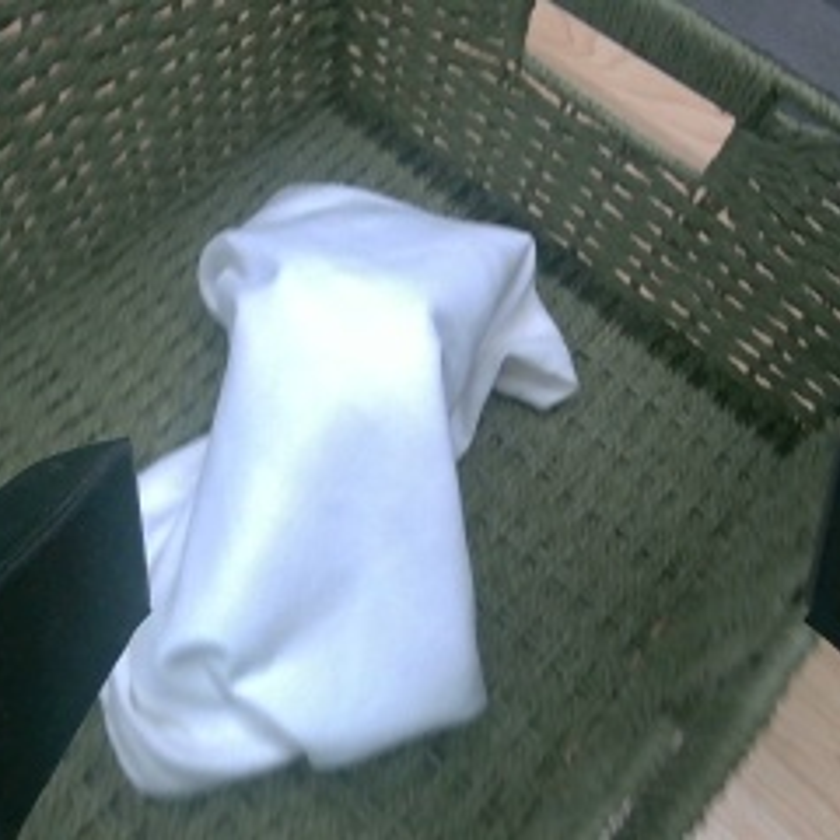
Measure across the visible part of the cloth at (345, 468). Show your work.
Actual span ≈ 18.1 cm
Edge pixels: (260, 770), (419, 212)
Span in pixels = sqrt((419 - 260)^2 + (770 - 212)^2) = 580 px
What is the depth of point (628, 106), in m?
0.37
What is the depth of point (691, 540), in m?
0.27
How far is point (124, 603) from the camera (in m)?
0.09
